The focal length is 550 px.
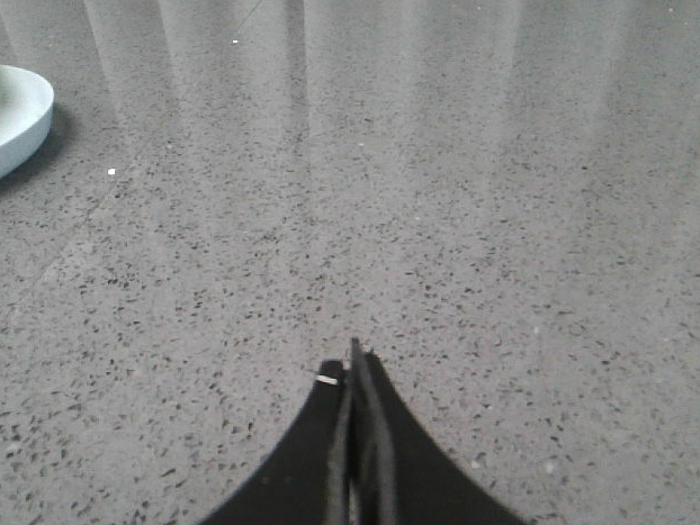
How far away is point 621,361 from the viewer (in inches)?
7.18

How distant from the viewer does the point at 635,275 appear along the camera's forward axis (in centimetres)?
21.8

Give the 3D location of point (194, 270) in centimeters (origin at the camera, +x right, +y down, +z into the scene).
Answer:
(-6.2, 0.3, 21.8)

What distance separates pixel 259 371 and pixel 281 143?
16.8cm

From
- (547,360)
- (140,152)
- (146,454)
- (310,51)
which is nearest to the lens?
(146,454)

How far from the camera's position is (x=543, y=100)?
0.360 m

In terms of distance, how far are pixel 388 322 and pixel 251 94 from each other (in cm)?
23.1

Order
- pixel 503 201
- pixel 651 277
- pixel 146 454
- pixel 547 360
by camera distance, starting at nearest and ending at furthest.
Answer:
pixel 146 454
pixel 547 360
pixel 651 277
pixel 503 201

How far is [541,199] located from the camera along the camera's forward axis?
263mm

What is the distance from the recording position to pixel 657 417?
0.165 m

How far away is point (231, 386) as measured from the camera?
17.3 centimetres

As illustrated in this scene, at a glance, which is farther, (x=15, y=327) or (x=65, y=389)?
(x=15, y=327)

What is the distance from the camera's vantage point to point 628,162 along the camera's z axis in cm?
29.2

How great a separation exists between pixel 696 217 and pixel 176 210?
0.234 m

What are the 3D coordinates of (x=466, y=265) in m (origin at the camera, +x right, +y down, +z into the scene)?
(0.046, 0.001, 0.221)

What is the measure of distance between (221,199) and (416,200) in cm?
9.3

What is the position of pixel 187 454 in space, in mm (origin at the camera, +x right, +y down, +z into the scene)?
(-45, 53, 154)

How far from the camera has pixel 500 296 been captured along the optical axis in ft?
0.680

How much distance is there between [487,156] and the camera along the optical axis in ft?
0.976

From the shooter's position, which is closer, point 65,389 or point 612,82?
point 65,389

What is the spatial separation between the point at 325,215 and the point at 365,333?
0.077 m

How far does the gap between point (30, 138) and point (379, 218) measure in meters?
0.181

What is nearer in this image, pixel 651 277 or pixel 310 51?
pixel 651 277
